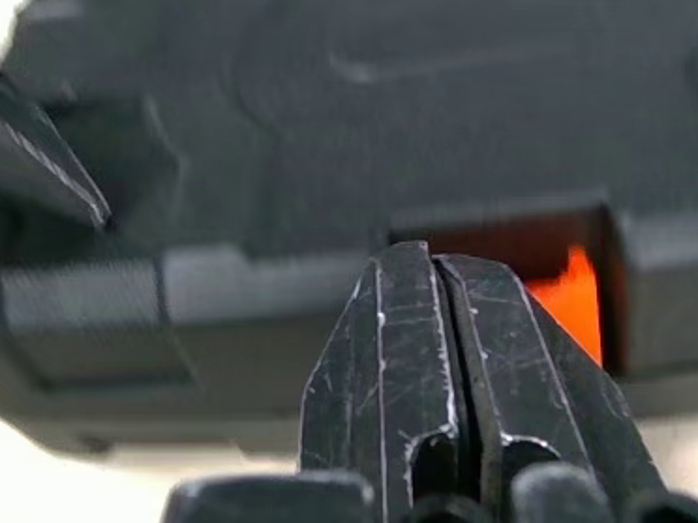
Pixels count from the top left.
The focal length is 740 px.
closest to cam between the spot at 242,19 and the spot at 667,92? That would be the spot at 667,92.
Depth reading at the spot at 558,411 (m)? It's about 0.065 m away.
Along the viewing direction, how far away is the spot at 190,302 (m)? Maybe 0.129 m.
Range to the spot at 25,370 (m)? 0.143 m or so.
